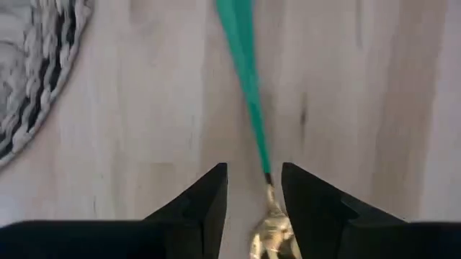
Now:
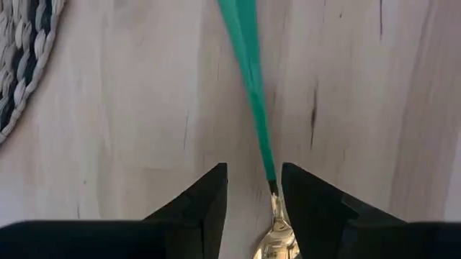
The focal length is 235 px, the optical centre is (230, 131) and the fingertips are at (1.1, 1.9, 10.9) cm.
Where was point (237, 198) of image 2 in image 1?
[236, 189]
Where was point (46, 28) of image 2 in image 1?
[70, 41]
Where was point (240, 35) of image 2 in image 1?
[239, 48]
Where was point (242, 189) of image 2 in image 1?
[241, 182]
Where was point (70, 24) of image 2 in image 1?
[90, 39]
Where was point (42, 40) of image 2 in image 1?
[66, 53]
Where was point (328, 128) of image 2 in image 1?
[317, 128]
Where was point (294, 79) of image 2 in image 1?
[285, 86]
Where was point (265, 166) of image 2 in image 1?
[261, 160]
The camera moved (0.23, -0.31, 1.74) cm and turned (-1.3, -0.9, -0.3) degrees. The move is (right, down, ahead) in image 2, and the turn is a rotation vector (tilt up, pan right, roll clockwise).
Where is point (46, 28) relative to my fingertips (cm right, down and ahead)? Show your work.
Match in image 1: (70, 41)
Lens distortion: small
With the camera's turn undone = (70, 41) rotated by (1.3, 0.9, 0.3) degrees = (74, 35)
Parallax in x = 74 - 46 = 28 px
Pixels from centre = 74 - 230 = -156 px
Depth = (focal length × move right - pixels from centre × move ahead) / parallax = (235 × 0.23 - (-156) × 1.74) / 28 = (54.05 - (-271.44)) / 28 = 325.49 / 28 = 11.6 cm
Right of the camera ≈ -9.2 cm
Down from the camera ≈ -5.2 cm
Offset = (right, down, depth) - fingertips = (-9.2, -5.2, 11.6) - (1.1, 1.9, 10.9) = (-10.3, -7.1, 0.7) cm
Between the fingers? no
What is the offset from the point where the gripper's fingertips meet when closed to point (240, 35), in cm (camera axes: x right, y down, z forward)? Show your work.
Match in image 1: (239, 48)
Lens distortion: small
With the camera's turn undone = (239, 48) rotated by (1.3, 0.9, 0.3) degrees = (243, 42)
Parallax in y = 42 - 35 = 7 px, too small to triangulate
Estimated depth ≈ 11.4 cm
Right of the camera = (x - centre x) × depth / focal length = (240 - 230) × 11.4 / 235 = 0.5 cm
Down from the camera = (y - centre y) × depth / focal length = (35 - 131) × 11.4 / 235 = -4.7 cm
Offset = (right, down, depth) - fingertips = (0.5, -4.7, 11.4) - (1.1, 1.9, 10.9) = (-0.6, -6.6, 0.5) cm
Between the fingers? no
